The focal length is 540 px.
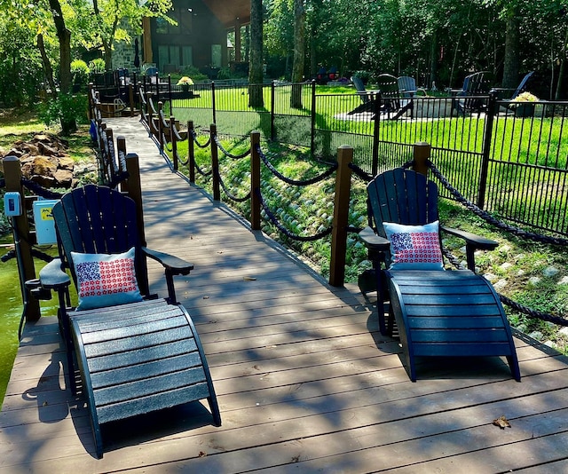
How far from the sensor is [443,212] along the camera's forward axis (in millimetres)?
6691

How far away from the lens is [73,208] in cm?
384

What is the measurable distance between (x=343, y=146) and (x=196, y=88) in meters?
17.8

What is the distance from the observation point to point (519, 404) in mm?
3102

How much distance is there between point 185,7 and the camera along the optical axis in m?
34.8

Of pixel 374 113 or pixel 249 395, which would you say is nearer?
pixel 249 395

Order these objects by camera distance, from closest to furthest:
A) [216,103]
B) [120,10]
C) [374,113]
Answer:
[374,113]
[216,103]
[120,10]

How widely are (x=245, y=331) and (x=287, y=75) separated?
3269cm

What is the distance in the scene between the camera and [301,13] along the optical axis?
1611cm

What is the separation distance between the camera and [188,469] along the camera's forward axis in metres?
2.56

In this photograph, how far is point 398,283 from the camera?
12.0 ft

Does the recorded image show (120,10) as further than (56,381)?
Yes

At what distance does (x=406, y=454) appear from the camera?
2.67m

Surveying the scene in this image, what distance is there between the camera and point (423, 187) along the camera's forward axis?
4.52 meters

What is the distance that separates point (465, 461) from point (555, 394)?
0.93m

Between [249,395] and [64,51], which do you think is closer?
[249,395]

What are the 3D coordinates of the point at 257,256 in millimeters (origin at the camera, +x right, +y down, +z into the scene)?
(-287, 210, 5977)

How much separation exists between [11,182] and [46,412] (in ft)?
5.90

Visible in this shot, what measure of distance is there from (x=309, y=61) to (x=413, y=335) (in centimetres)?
3103

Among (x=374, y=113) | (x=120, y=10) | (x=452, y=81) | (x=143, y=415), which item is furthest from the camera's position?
(x=120, y=10)

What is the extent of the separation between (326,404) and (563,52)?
1554cm

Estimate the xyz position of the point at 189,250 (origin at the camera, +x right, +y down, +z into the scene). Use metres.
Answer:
(-1.08, 0.16, 6.24)

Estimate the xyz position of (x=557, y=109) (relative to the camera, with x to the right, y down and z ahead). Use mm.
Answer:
(6657, -3096, 13234)
